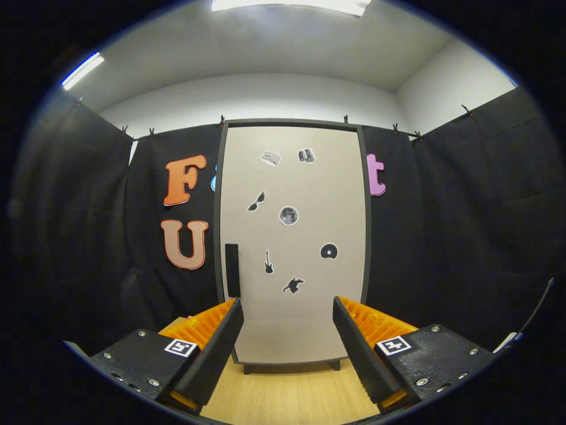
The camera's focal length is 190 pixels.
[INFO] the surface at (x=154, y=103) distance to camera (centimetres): 111.1
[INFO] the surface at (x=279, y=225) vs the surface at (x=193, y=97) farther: surface at (x=193, y=97)
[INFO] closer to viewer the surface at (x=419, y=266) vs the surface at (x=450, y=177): surface at (x=450, y=177)
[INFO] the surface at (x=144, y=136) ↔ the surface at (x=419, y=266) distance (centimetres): 199.3
